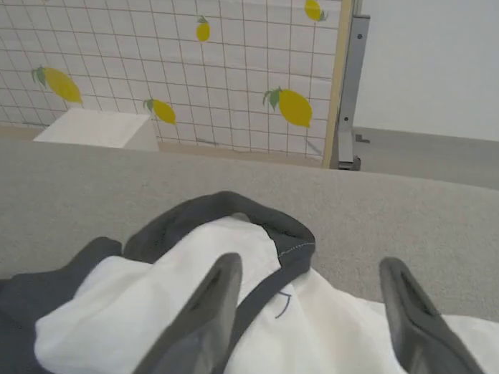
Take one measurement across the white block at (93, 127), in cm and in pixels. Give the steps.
Actual size ≈ 24.6 cm
Opposite edges: (52, 124), (155, 133)
Size in pixels = √((155 − 52)² + (133 − 124)²) = 103 px
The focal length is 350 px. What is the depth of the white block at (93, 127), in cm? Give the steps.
Depth = focal length × actual size / size in pixels = 350 × 24.6 / 103 = 83.6 cm
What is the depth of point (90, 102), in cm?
88.8
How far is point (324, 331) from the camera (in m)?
0.213
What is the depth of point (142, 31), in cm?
75.1
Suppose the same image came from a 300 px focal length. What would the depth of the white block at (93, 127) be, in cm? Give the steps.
Depth = focal length × actual size / size in pixels = 300 × 24.6 / 103 = 71.7 cm
